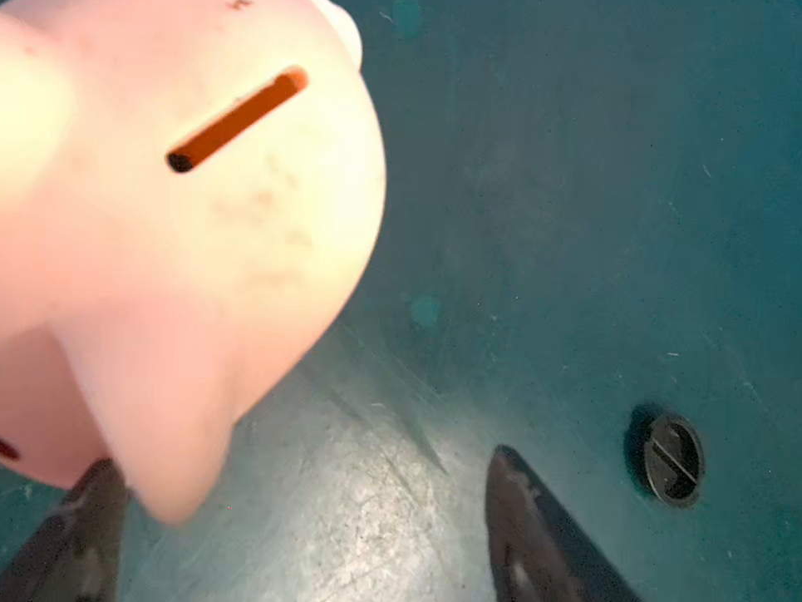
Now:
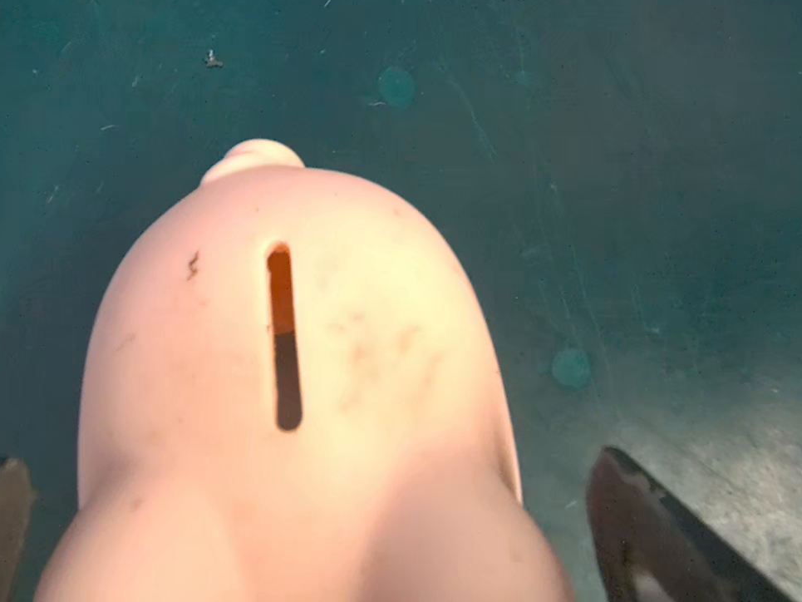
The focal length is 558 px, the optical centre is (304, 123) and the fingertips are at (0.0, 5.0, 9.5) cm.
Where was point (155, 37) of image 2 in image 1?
out of view
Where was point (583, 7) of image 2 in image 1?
[566, 55]
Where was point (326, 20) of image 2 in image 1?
out of view
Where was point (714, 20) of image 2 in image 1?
[639, 130]
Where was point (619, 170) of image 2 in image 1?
[527, 193]
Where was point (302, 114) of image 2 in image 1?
out of view
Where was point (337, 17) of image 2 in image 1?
out of view
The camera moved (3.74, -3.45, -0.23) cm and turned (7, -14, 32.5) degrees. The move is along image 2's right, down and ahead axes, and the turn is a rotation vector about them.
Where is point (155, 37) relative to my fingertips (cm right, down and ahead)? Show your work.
Match in image 1: out of view, so can't triangulate
Estimated depth ≈ 24.6 cm
Right of the camera ≈ -6.6 cm
Down from the camera ≈ -3.6 cm
From the fingertips = (right, down, depth) - fingertips = (-6.6, -3.6, 24.6) - (0.0, 5.0, 9.5) = (-6.6, -8.6, 15.1) cm
Between the fingers? no
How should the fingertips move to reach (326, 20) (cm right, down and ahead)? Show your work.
Match in image 1: out of view, so can't triangulate
Estimated depth ≈ 24.6 cm
Right of the camera ≈ 1.0 cm
Down from the camera ≈ -4.3 cm
From the fingertips = (right, down, depth) - fingertips = (1.0, -4.3, 24.6) - (0.0, 5.0, 9.5) = (1.0, -9.3, 15.1) cm
Between the fingers? no
